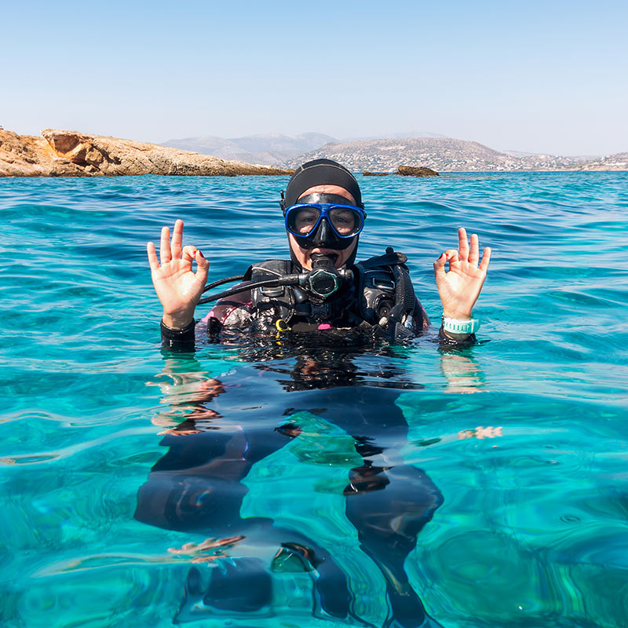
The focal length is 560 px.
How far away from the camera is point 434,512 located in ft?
6.07

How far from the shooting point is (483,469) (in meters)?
2.11

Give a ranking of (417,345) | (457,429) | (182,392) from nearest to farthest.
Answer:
(457,429) → (182,392) → (417,345)

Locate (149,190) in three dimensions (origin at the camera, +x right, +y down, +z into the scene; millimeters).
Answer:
(-5468, -4111, 18641)

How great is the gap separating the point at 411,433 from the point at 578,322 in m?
3.11

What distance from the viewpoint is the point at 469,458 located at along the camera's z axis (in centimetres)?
220

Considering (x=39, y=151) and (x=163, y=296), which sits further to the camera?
(x=39, y=151)

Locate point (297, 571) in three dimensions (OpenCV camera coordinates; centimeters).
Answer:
(-5, 72, 157)

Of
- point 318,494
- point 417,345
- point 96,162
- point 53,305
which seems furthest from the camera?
point 96,162

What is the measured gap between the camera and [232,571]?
61.3 inches

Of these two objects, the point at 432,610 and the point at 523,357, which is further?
the point at 523,357

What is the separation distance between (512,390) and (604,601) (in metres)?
1.54

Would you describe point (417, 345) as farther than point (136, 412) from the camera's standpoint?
Yes

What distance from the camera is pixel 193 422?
2.47 m

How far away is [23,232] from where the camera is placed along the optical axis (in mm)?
8859

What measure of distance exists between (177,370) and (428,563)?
2.10m

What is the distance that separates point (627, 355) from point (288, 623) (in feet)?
11.1

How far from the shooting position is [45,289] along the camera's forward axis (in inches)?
221

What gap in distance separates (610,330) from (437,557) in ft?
11.9

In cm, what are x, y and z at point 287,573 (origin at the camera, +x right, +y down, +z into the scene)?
(-7, 72, 156)

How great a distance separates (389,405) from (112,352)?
2165 mm

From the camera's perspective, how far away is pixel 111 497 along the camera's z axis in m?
1.98

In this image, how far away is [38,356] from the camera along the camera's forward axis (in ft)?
12.2
